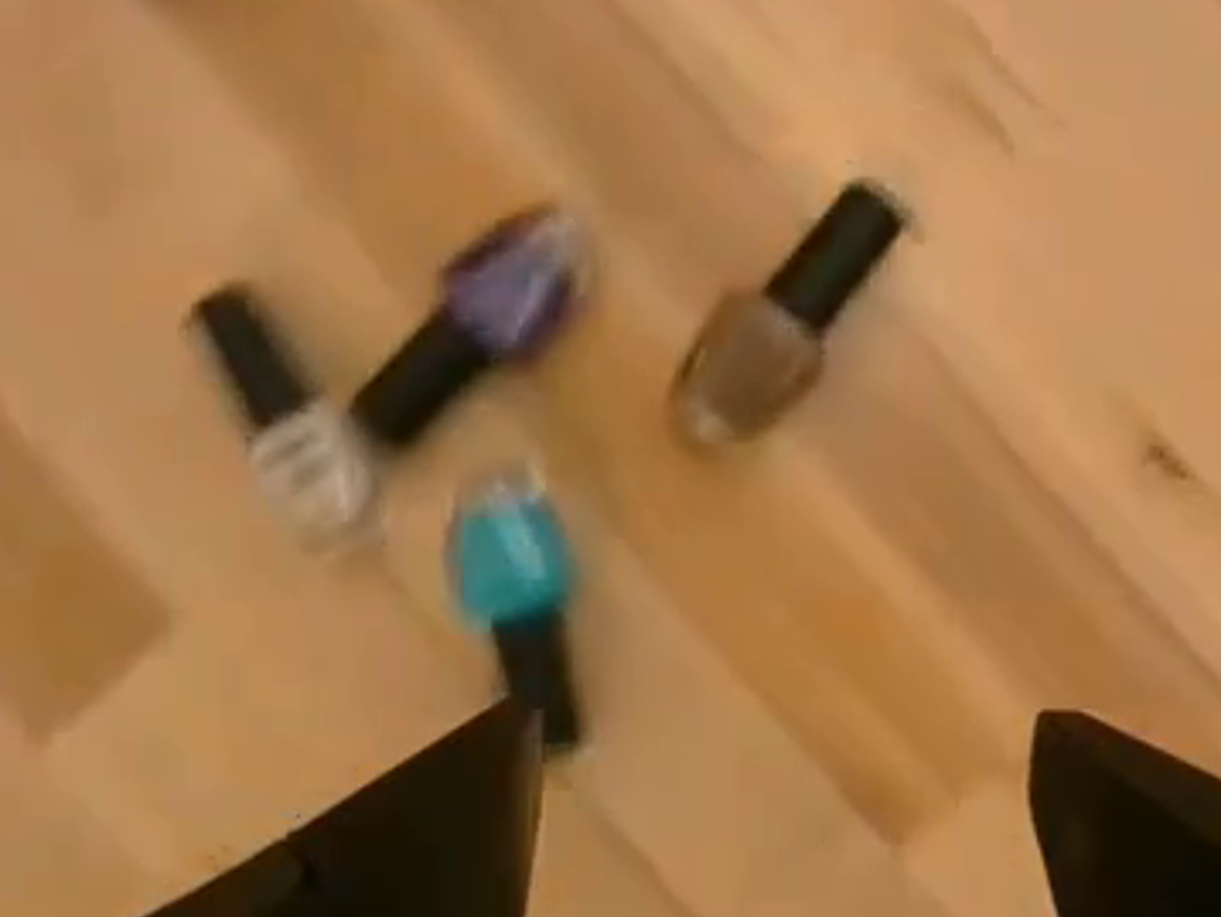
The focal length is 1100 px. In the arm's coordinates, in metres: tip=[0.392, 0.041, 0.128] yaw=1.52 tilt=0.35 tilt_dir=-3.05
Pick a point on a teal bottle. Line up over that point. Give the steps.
Teal bottle: pixel (509, 574)
Spot straight below the gripper: (758, 634)
Gap right in the image ≈ -0.053 m
Gap up in the image ≈ 0.013 m
Image right, in the arm's axes = (cos(yaw), sin(yaw)) = (cos(1.52), sin(1.52)) = (0.051, 0.999)
Image up, in the arm's axes = (-sin(yaw), cos(yaw)) = (-0.999, 0.051)
Move = gap right · image right + gap up · image up = -0.053 · (0.051, 0.999) + 0.013 · (-0.999, 0.051) = (-0.016, -0.052) m
Goal = tip + move = (0.392, 0.041) + (-0.016, -0.052) = (0.376, -0.011) m
Length of the move = √((-0.016)² + (-0.052)²) = 0.054 m
Already lined up (within 0.02 m)? 0.054 ≥ 0.02, so no
